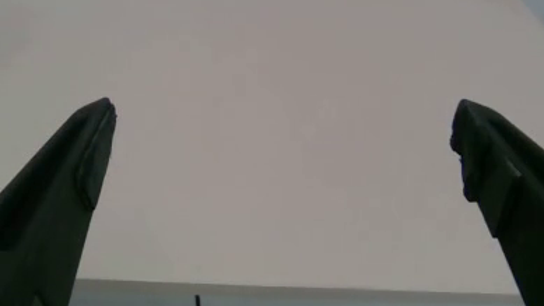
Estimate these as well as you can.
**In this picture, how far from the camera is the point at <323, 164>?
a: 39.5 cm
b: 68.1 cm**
a

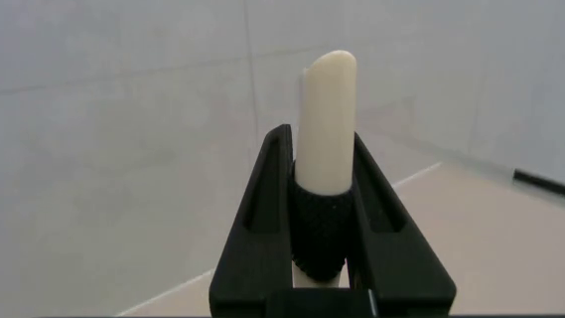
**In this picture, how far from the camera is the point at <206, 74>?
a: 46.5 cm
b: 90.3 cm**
a

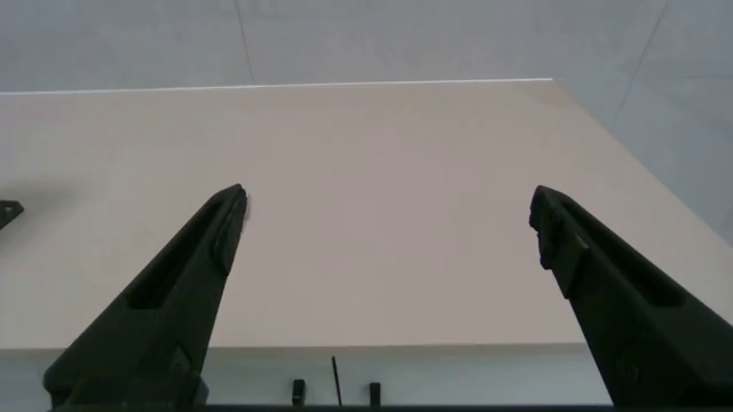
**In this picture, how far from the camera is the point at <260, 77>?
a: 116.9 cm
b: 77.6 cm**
b

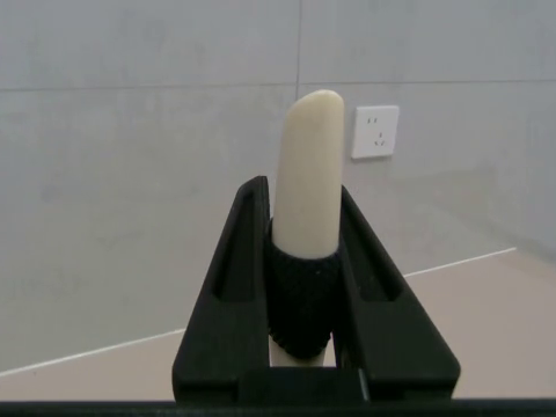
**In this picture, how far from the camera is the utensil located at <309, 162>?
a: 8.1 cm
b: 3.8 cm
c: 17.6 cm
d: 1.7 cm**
a

